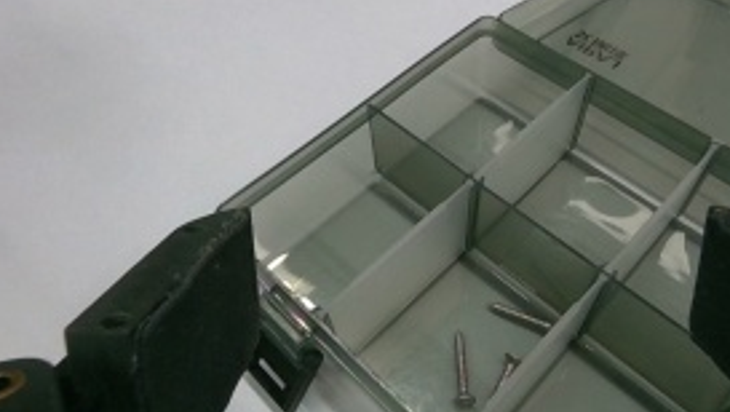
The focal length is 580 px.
How far does the camera sit from point (282, 263)? In cm, please.
21.2
Determine whether point (383, 204) is located at a distance greater than 18 centimeters from the camera.
yes
I'm trying to tell which is farther from the camera, point (624, 271) or point (268, 12).
point (268, 12)
What's nearer the camera in this picture, point (303, 36) or point (720, 116)?
point (720, 116)
Guess how far point (145, 234) is from the lens. In cm, please.
22.8
